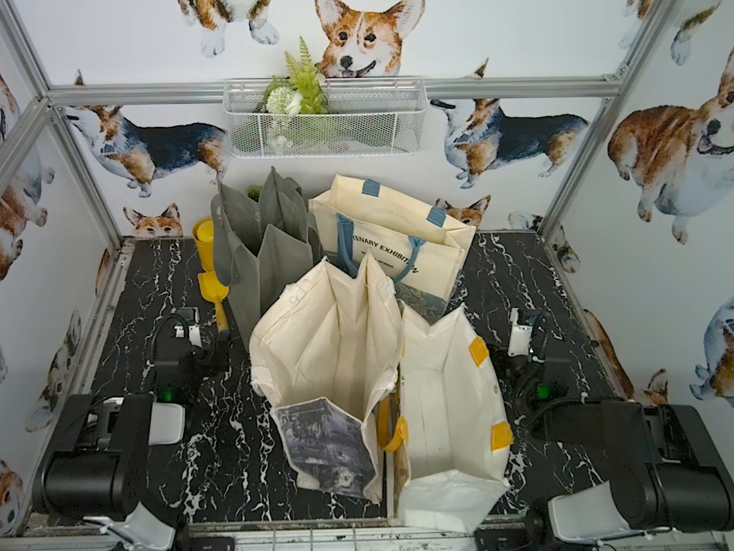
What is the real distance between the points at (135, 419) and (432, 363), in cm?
61.3
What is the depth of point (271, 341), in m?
0.807
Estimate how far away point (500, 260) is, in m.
1.189
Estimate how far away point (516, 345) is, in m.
0.851
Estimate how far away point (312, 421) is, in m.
0.687
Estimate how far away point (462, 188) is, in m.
1.179
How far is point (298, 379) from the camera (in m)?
0.874
